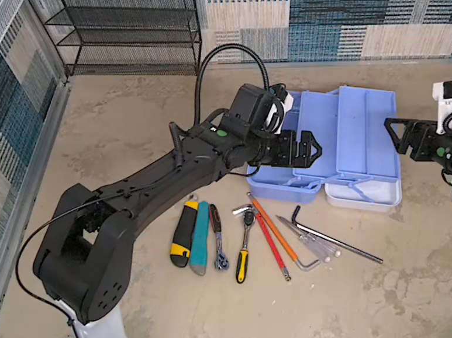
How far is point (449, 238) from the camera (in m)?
0.92
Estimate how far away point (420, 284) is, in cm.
86.0
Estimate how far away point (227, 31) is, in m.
1.20
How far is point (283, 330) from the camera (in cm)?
81.5
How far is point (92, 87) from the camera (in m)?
1.21
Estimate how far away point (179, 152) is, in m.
0.58
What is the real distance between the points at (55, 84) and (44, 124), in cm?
13.3
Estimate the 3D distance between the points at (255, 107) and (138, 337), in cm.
48.4
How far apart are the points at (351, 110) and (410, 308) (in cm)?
40.7
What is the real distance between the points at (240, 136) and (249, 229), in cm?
31.1
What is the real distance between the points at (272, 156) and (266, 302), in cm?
29.3
